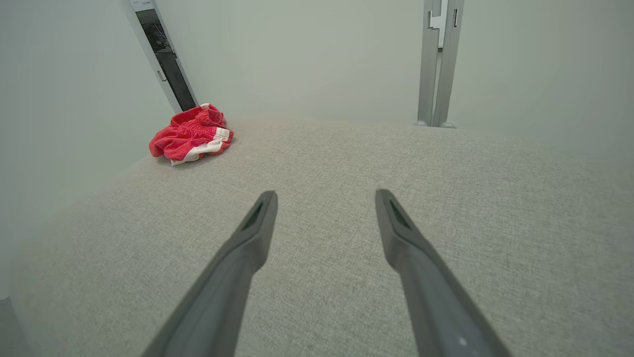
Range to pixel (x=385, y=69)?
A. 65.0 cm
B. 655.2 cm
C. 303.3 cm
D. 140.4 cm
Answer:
A
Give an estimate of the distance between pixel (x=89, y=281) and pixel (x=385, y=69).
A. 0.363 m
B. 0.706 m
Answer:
B
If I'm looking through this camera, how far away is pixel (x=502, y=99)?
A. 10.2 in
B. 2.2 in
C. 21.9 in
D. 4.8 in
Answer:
C
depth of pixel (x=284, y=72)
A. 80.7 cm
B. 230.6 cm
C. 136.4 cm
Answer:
A
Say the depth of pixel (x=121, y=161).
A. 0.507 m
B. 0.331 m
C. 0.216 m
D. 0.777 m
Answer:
D
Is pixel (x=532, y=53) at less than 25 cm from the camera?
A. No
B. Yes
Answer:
A
